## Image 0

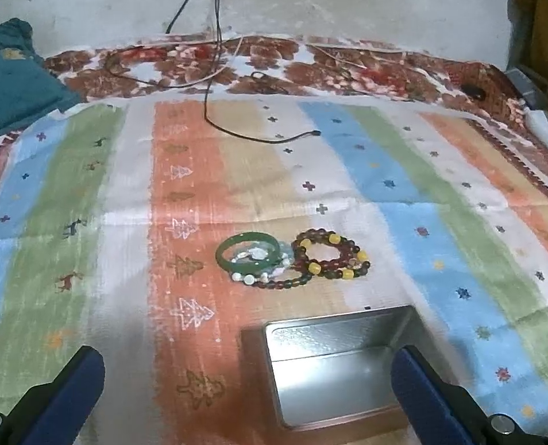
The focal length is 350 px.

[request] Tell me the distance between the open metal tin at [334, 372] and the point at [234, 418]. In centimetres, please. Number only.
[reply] 10
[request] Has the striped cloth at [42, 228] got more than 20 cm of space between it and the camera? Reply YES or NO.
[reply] YES
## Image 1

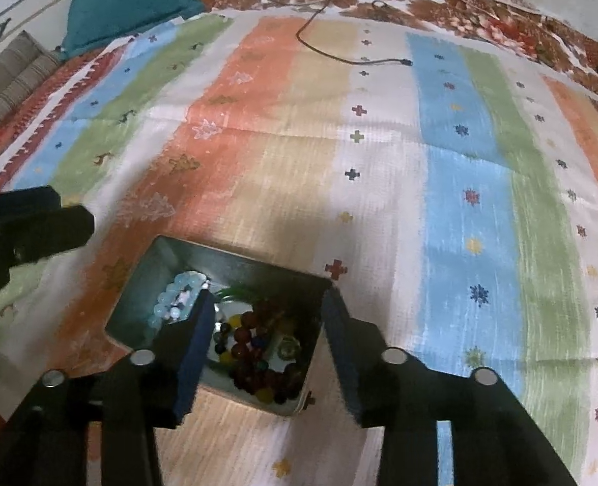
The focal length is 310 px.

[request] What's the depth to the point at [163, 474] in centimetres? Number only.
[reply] 17
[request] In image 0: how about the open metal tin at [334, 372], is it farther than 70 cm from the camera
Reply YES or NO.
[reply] NO
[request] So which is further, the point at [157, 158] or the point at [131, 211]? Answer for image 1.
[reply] point at [157, 158]
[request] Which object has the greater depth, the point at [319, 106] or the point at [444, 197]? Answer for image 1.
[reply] point at [319, 106]
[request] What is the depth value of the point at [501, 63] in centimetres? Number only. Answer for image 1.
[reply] 48
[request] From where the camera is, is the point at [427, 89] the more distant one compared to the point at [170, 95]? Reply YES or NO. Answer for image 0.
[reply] YES
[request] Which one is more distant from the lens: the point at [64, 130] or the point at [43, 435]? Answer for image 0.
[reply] point at [64, 130]
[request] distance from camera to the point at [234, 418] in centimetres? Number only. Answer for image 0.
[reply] 25
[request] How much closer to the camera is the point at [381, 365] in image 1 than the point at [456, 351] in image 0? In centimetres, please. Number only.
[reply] 25
